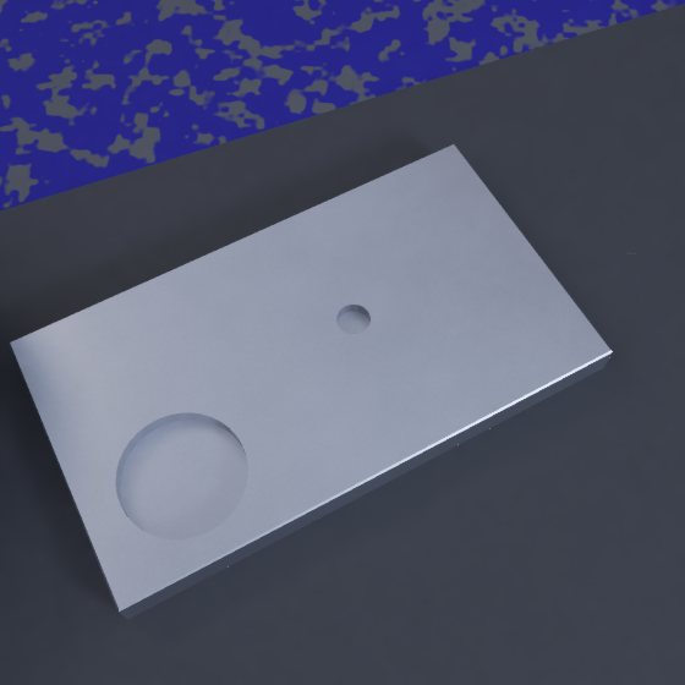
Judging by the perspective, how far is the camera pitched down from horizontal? about 63°
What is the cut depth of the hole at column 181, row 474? about 0.5 centimetres
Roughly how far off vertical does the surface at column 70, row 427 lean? about 90°
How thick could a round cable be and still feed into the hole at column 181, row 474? about 3.5 centimetres
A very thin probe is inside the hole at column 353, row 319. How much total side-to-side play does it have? about 1.0 centimetres
